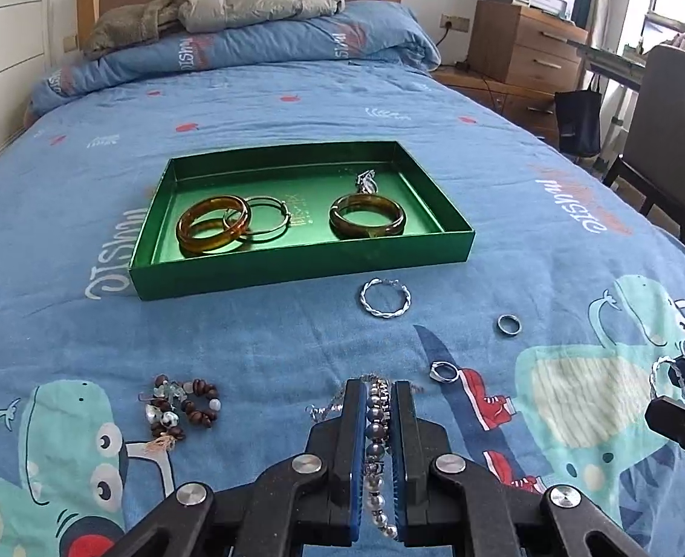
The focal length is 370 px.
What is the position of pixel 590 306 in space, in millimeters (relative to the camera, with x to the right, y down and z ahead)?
(236, 25, 298)

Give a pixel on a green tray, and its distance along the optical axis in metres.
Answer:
(304, 269), 0.302 metres

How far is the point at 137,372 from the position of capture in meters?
0.236

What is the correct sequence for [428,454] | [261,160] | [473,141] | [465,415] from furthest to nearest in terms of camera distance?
[473,141] → [261,160] → [465,415] → [428,454]

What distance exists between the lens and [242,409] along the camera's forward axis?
8.79 inches

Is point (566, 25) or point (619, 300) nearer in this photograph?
point (619, 300)

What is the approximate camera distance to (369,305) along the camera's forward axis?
285 mm

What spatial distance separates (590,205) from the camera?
46.0 centimetres

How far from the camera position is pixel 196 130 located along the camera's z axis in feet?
1.915

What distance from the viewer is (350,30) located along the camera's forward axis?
1133 mm

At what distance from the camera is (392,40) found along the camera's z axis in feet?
3.856

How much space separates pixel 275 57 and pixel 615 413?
1323 mm

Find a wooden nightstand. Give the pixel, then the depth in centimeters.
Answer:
(526, 44), 135.2 centimeters

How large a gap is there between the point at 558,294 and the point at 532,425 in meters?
0.148

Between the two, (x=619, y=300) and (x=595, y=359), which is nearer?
(x=595, y=359)

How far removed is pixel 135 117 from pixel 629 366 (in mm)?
939

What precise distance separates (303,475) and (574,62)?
2.163m

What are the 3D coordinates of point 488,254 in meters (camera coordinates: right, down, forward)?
(0.144, -0.025, 0.349)

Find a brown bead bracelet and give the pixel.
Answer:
(186, 403)

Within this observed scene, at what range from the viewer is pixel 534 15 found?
4.103 ft
